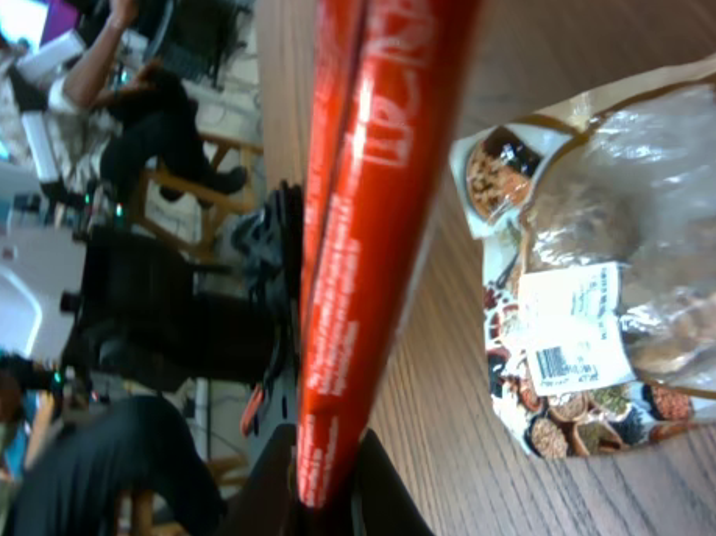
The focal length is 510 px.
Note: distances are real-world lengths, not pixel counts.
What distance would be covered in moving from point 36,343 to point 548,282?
0.259m

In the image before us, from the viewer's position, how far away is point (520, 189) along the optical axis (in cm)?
22.9

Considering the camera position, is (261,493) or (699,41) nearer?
(261,493)

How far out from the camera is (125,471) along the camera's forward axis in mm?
1025

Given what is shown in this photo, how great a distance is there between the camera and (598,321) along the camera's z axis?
7.30 inches

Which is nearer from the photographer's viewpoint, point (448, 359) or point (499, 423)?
point (499, 423)

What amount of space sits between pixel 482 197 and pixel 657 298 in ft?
0.295

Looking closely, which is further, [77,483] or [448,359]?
[77,483]

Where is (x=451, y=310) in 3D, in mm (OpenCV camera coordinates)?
(51, 24, 281)

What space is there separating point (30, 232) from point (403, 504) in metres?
0.281

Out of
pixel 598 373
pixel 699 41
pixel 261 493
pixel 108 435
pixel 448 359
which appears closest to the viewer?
pixel 261 493

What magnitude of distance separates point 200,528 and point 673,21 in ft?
4.025

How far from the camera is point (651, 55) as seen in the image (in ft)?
0.742

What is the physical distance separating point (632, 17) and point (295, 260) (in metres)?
0.262

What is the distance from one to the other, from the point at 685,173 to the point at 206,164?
2102mm

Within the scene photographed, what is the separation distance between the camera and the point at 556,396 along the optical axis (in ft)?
0.641

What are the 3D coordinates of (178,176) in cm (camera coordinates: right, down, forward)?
(-72.8, -37.0, 201.8)

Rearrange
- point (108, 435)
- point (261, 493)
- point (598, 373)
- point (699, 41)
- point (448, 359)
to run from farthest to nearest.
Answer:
point (108, 435) → point (448, 359) → point (699, 41) → point (598, 373) → point (261, 493)

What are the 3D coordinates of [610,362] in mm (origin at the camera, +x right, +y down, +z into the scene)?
(88, 33, 180)

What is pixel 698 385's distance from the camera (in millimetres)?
166

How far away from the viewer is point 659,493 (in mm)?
183

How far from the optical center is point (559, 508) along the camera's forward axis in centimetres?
20.9

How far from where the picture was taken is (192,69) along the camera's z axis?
134.37 inches
